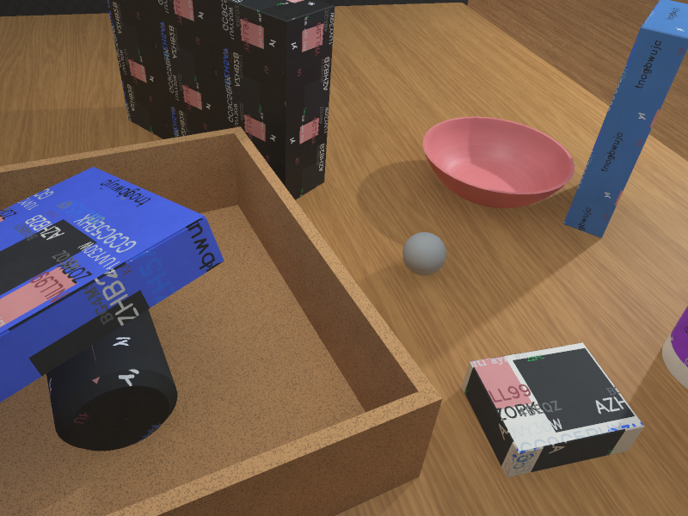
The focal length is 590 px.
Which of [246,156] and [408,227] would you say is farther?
[408,227]

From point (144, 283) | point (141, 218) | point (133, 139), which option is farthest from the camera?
point (133, 139)

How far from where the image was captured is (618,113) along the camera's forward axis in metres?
0.470

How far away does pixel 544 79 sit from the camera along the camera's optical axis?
0.809 meters

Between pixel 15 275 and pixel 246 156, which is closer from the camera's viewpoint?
pixel 15 275

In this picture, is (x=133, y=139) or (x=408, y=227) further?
(x=133, y=139)

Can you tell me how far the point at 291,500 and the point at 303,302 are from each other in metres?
0.167

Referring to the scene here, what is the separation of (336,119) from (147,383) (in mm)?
439

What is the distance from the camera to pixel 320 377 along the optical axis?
38.8 cm

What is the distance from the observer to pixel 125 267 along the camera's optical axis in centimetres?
27.7

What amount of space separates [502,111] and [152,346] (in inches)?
21.45

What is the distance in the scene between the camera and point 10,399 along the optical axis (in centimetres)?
35.8

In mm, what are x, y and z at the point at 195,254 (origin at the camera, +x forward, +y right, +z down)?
(300, -76, -2)

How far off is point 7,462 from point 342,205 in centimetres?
33.0

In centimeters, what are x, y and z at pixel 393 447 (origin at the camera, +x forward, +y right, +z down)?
(30.2, 2.5, 9.8)

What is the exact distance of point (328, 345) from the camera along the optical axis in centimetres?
40.3

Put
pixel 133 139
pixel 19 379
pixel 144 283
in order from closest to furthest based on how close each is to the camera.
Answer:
pixel 19 379 < pixel 144 283 < pixel 133 139

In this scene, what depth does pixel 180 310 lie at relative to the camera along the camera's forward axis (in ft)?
1.395

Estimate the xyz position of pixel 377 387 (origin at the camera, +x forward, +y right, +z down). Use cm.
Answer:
(34.2, 2.0, 7.5)

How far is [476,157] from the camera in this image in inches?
24.19

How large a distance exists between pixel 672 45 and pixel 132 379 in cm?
42.8

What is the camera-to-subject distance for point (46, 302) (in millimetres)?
262

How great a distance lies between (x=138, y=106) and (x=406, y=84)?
338 mm
